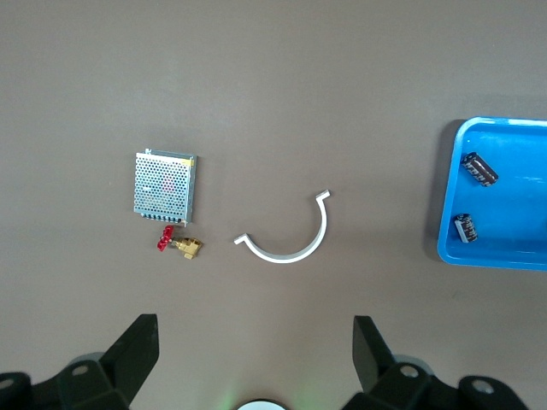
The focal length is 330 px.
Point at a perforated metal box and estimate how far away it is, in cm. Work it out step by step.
Position in the image: (164, 174)
Opposite edges: (161, 219), (166, 152)
Apparent size = √((166 - 161)² + (219 - 152)²) = 67 px
Real size ≈ 12.3 cm
Distance = focal length × real size / apparent size = 330 × 12.3 / 67 = 60.6 cm
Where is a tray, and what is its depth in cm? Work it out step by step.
Position in the image: (508, 211)
Opposite edges: (491, 267), (500, 118)
Apparent size = √((500 - 491)² + (267 - 118)²) = 149 px
Real size ≈ 26.3 cm
Distance = focal length × real size / apparent size = 330 × 26.3 / 149 = 58.2 cm
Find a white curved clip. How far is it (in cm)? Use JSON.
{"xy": [268, 256], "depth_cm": 63.0}
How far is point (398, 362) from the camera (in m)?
0.113
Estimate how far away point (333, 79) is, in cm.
57.6
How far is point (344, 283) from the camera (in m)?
0.652
